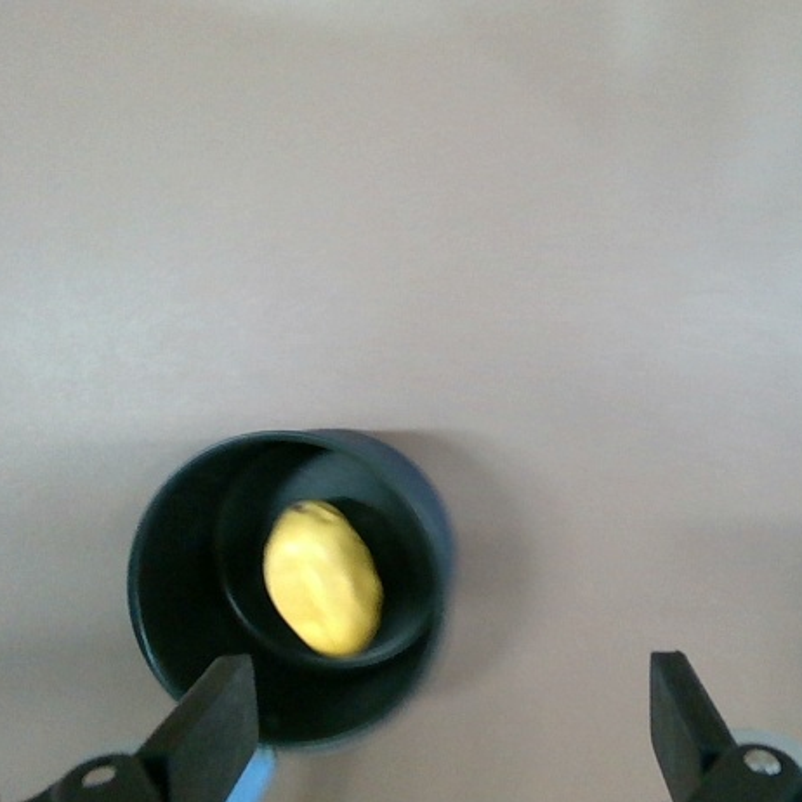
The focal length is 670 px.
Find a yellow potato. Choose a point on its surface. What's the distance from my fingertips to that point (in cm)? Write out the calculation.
Where the fingertips would meet: pixel (453, 663), depth ≈ 16.4 cm
Yellow potato: pixel (316, 565), depth ≈ 37.9 cm
Ahead = object depth − fingertip depth = 37.9 − 16.4 = 21.5 cm
Right of the fingertips ≈ -9.1 cm
Down from the fingertips ≈ 2.3 cm
Distance = √(ahead² + right² + down²) = √(21.5² + (-9.1)² + 2.3²) = 23.5 cm
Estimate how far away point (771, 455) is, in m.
0.410
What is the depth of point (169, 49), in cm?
41.1
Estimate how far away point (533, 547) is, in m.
0.425
